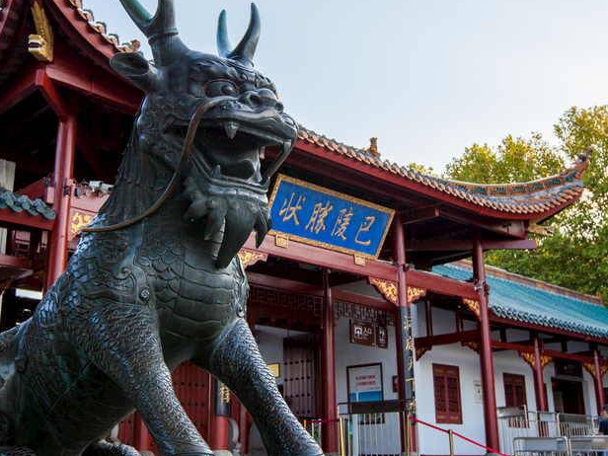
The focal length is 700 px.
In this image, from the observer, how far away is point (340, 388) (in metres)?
12.1

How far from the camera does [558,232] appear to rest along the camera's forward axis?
24244 mm

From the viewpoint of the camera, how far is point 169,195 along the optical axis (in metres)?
1.79

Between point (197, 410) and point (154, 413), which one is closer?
point (154, 413)

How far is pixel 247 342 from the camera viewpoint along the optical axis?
1.92 meters

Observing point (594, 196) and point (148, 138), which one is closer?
point (148, 138)

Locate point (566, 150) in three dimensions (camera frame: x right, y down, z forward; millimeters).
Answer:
(9752, -2902, 26588)

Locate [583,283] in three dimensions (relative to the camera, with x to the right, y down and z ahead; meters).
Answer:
(8.97, 1.77, 23.11)

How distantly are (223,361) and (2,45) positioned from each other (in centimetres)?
533

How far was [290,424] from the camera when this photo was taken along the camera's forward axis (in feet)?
5.94

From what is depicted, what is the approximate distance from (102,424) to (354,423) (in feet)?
33.0

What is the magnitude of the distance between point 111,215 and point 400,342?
801 centimetres

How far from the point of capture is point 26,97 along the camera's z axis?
21.8 feet

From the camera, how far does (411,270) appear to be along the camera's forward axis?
10011 millimetres

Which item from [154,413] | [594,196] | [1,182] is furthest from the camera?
[594,196]

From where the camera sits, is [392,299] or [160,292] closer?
[160,292]

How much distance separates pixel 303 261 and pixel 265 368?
6752mm

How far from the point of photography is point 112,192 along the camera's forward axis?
196 centimetres

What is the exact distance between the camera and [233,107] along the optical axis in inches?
67.1

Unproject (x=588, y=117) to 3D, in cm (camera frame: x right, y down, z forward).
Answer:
(1072, -416, 2687)

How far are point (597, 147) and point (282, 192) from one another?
20.8m

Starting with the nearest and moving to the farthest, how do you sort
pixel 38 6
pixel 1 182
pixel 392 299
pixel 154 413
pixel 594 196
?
pixel 154 413
pixel 38 6
pixel 1 182
pixel 392 299
pixel 594 196

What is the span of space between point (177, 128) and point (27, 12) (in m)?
5.09
